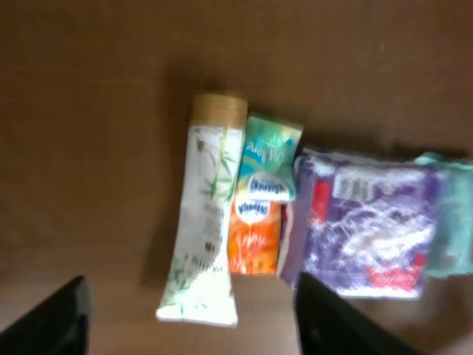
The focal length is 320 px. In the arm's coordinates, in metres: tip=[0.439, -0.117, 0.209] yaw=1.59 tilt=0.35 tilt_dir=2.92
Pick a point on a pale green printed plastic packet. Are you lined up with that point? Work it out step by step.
Pale green printed plastic packet: at (271, 138)
Spot straight below the gripper: (174, 185)
Gap right in the picture ≈ 0.082 m
Gap up in the picture ≈ 0.047 m
Picture right, in the arm's axes = (cos(yaw), sin(yaw)) = (cos(1.59), sin(1.59)) = (-0.019, 1.000)
Picture up, in the arm's axes = (-sin(yaw), cos(yaw)) = (-1.000, -0.019)
Move = gap right × picture right + gap up × picture up = 0.082 × (-0.019, 1.000) + 0.047 × (-1.000, -0.019) = (-0.049, 0.081) m
Target = tip + move = (0.439, -0.117) + (-0.049, 0.081) = (0.390, -0.036) m
Length of the move = √((-0.049)² + 0.081²) = 0.095 m
Lined up (within 0.02 m)? 0.095 ≥ 0.02, so no
